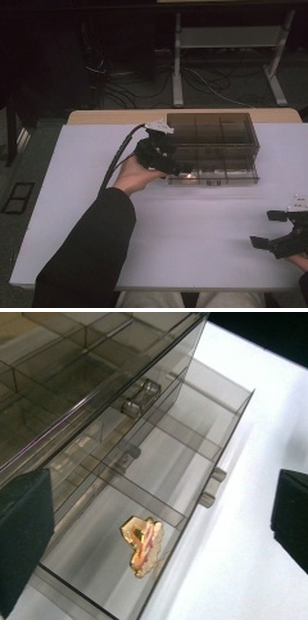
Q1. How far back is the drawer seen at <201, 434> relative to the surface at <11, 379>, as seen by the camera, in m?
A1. 0.123 m

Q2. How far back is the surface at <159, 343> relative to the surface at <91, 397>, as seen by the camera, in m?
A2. 0.045 m

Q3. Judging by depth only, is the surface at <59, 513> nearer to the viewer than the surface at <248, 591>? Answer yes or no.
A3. yes

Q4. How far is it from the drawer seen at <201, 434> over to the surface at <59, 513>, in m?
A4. 0.171 m

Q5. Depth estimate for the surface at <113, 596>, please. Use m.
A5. 0.186 m

